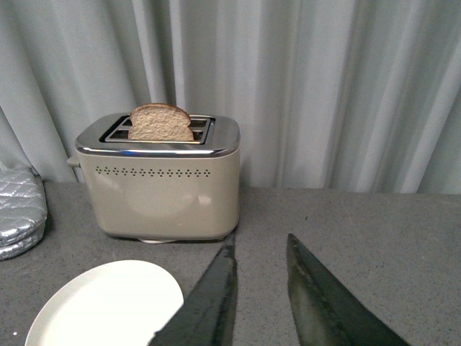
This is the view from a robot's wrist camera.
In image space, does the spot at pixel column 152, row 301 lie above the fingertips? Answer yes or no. No
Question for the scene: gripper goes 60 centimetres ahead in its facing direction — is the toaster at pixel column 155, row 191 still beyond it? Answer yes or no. No
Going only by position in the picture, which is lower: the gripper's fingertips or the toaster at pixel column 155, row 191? The gripper's fingertips
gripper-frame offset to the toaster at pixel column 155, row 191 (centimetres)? Left: 12.1 centimetres, down: 16.4 centimetres and forward: 28.4 centimetres
